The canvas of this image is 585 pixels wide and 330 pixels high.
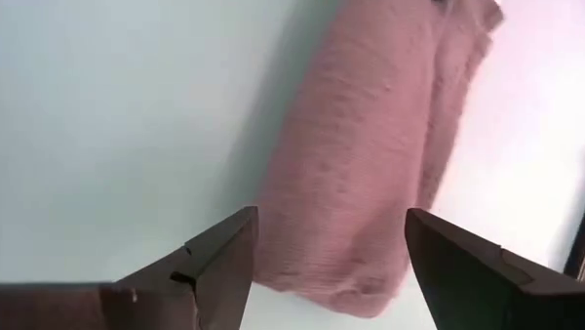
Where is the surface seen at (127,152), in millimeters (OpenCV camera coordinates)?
(-72, -5, 139)

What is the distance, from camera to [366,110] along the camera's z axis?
5.60 inches

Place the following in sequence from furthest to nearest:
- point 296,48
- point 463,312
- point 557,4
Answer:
point 557,4
point 296,48
point 463,312

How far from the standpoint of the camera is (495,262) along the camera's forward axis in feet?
0.218

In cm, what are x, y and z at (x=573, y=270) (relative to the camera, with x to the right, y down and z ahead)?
(34.3, 12.9, 37.2)

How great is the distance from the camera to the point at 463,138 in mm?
268

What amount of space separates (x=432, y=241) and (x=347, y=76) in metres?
0.083

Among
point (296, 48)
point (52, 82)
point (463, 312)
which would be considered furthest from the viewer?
point (296, 48)

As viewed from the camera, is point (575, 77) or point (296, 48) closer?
point (296, 48)

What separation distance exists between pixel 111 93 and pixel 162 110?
21 millimetres

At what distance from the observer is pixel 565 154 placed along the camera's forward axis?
378 mm

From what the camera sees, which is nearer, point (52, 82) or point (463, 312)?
point (463, 312)

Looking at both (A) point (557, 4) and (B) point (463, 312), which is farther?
(A) point (557, 4)

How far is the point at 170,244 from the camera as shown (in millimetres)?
151

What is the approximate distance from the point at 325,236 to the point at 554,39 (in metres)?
0.380

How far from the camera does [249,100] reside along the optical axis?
0.166 meters

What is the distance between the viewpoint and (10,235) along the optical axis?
0.120 meters

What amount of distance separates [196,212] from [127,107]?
0.057m

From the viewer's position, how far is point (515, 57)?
0.985 ft

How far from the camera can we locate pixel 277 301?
0.608 feet

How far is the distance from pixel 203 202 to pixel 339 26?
0.347 feet

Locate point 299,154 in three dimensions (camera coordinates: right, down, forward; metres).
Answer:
(0.003, -0.005, 0.140)

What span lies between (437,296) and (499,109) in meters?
0.277
